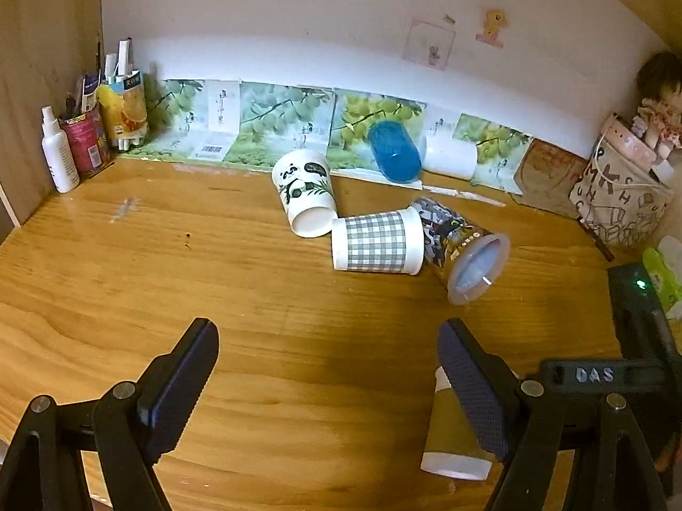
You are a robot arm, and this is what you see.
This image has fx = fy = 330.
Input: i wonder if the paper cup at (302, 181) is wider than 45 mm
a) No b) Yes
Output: b) Yes
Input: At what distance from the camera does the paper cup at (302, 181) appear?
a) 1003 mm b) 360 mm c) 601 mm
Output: b) 360 mm
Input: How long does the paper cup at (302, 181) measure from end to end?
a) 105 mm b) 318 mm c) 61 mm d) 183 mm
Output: a) 105 mm
